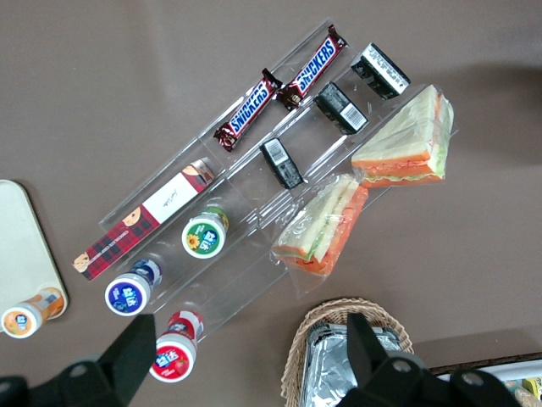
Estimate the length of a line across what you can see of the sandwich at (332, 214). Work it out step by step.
Real size: about 13.7 cm
Opposite edges: (295, 267), (356, 181)
Size in the image = sqrt((356 - 295)^2 + (267 - 181)^2) = 105 px
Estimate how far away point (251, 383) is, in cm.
64.9
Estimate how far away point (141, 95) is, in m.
0.553
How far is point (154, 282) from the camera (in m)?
0.487
